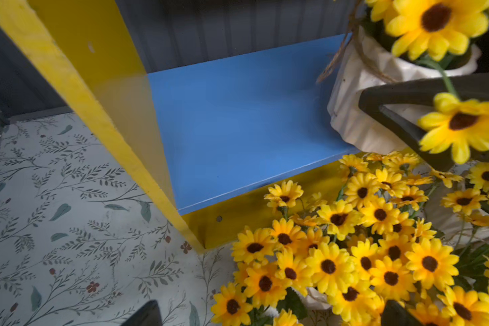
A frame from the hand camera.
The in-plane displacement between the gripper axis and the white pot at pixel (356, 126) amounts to 7.9 centimetres right and 3.7 centimetres up.
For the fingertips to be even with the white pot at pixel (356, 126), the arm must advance 14.5 centimetres.
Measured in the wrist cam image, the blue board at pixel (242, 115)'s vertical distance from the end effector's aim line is 3.2 centimetres up.
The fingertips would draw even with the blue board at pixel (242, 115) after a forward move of 22.0 centimetres.
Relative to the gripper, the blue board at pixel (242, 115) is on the left.
